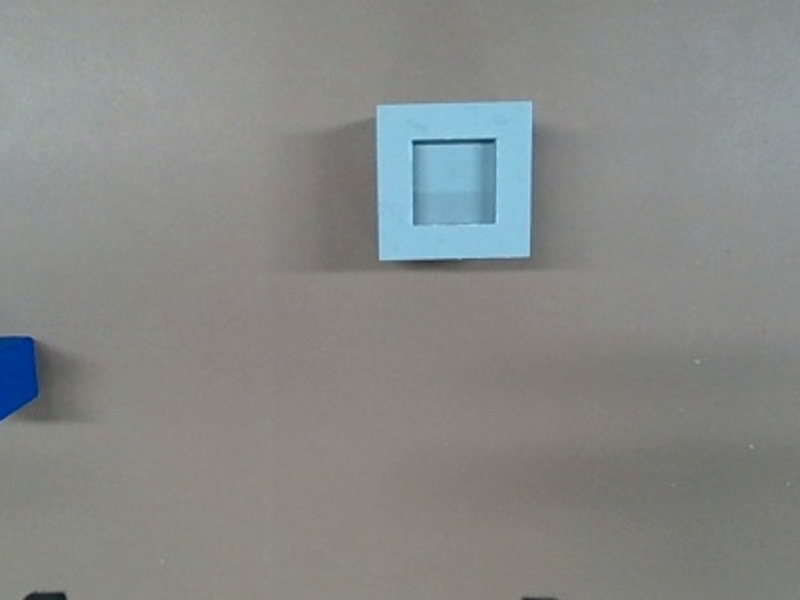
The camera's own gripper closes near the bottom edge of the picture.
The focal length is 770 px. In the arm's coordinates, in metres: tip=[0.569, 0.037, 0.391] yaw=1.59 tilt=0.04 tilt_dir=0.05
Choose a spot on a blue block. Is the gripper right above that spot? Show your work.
Blue block: at (455, 161)
Where the gripper would land: (344, 312)
Gap right in the picture ≈ 0.070 m
Gap up in the picture ≈ 0.101 m
Picture right, in the arm's axes = (cos(yaw), sin(yaw)) = (cos(1.59), sin(1.59)) = (-0.019, 1.000)
Picture up, in the arm's axes = (-sin(yaw), cos(yaw)) = (-1.000, -0.019)
Move = gap right × picture right + gap up × picture up = 0.070 × (-0.019, 1.000) + 0.101 × (-1.000, -0.019) = (-0.102, 0.068) m
Target = tip + move = (0.569, 0.037) + (-0.102, 0.068) = (0.467, 0.105) m
Length of the move = √((-0.102)² + 0.068²) = 0.123 m
Lined up (within 0.02 m)? 0.123 ≥ 0.02, so no
